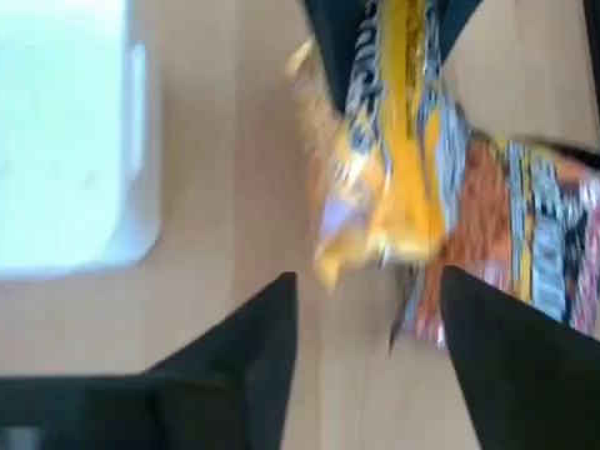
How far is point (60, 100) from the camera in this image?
0.24 metres

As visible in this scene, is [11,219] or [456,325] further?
[11,219]

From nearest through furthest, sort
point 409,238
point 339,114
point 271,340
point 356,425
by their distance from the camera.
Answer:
point 271,340, point 409,238, point 339,114, point 356,425

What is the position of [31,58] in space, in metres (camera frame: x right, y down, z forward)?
(-0.152, -0.095, 0.237)

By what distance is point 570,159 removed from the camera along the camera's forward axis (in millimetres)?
225

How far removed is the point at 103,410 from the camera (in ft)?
0.12

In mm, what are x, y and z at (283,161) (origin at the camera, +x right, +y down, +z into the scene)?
(-10, -37, 241)

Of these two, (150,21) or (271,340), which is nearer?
(271,340)

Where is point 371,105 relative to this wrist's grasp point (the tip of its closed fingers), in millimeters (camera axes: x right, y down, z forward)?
(7, -57, 23)

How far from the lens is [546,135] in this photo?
252mm

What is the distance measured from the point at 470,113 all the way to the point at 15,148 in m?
0.27

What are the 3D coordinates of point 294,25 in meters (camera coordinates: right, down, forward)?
(-0.003, -0.126, 0.255)

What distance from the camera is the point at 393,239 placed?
131 millimetres

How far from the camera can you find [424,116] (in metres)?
0.13

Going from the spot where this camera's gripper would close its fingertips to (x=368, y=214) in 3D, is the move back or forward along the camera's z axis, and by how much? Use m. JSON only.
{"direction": "forward", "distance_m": 0.026}

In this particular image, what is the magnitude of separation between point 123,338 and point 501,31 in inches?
11.89

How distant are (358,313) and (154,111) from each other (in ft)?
0.54

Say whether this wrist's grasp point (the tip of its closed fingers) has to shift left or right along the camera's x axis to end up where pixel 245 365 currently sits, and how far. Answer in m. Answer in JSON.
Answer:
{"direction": "left", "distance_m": 0.025}

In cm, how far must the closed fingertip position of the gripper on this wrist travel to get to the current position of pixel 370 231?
3.1

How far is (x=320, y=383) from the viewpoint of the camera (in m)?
0.22

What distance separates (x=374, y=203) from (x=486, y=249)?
0.353ft

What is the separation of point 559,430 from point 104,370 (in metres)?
0.22

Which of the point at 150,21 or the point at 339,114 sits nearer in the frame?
the point at 339,114

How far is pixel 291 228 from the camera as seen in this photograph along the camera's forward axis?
235 millimetres

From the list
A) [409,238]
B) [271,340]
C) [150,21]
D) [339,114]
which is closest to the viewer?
[271,340]

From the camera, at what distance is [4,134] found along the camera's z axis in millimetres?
232

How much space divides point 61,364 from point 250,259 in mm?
111
